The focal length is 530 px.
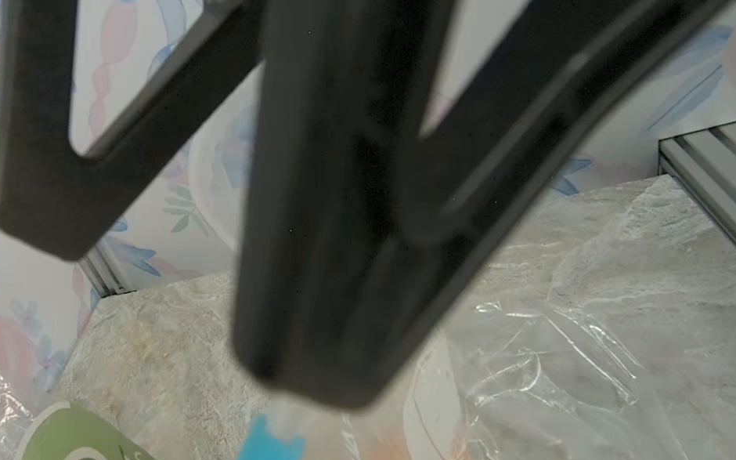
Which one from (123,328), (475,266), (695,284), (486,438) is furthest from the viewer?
(123,328)

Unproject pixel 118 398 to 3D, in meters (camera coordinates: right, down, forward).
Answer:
(-0.285, 0.183, 0.556)

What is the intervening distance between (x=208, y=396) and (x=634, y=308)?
0.39 meters

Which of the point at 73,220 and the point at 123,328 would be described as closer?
the point at 73,220

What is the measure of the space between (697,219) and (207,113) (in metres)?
0.58

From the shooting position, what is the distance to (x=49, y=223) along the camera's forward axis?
6.5cm

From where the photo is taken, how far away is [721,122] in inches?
26.47

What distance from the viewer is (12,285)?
57.9 centimetres

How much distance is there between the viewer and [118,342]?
0.63 m

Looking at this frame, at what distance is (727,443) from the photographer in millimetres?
422

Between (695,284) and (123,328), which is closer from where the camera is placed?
(695,284)

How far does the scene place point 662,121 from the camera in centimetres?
66.8

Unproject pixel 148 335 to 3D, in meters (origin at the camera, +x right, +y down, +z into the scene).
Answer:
(-0.279, 0.128, 0.627)

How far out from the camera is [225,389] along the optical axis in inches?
21.03

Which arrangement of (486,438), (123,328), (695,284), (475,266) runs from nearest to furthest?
(475,266) < (486,438) < (695,284) < (123,328)

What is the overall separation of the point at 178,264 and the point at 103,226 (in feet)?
2.41

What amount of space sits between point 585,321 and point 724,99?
0.30 metres

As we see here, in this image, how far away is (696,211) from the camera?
23.18 inches

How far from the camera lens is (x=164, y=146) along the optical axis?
0.08m

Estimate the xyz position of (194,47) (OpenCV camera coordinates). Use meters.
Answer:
(-0.030, -0.030, 0.086)

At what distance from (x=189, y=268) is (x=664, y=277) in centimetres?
55.8
